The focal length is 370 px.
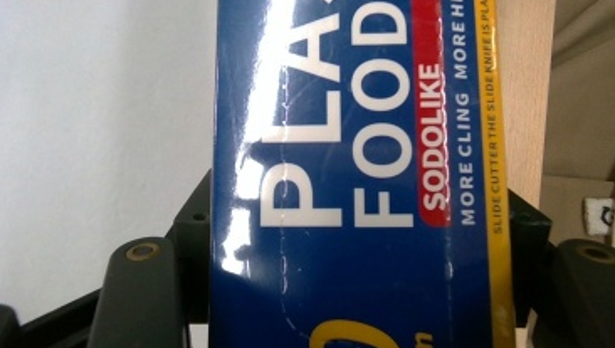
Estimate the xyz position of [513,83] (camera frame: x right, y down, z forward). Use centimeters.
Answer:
(10.6, -4.7, 18.9)

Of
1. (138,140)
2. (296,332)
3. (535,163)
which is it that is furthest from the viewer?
(535,163)

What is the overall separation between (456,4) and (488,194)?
40mm

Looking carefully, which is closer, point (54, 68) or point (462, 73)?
point (462, 73)

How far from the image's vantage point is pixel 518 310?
7.7 cm

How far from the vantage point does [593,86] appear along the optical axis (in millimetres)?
196

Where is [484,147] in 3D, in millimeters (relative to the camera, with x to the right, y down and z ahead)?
(35, -5, 73)

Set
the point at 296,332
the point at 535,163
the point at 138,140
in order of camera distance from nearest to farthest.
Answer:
1. the point at 296,332
2. the point at 138,140
3. the point at 535,163

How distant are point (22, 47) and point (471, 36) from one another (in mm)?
187

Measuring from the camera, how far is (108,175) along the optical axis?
0.527 feet

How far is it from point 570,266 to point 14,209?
0.198 m

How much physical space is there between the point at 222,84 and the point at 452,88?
0.048 meters

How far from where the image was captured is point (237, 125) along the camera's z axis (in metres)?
0.077

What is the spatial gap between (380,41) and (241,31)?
3.0cm

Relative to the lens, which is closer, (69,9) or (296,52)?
(296,52)

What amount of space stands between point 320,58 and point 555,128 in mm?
180

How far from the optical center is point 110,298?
60 mm

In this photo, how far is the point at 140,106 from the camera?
0.538ft

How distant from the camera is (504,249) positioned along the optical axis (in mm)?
70

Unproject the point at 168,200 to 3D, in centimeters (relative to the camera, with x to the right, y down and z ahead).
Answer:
(-6.1, 1.2, 16.1)

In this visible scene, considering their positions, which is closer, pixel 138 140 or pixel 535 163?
pixel 138 140

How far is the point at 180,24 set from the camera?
0.553ft

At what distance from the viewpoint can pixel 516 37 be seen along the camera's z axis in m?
0.192
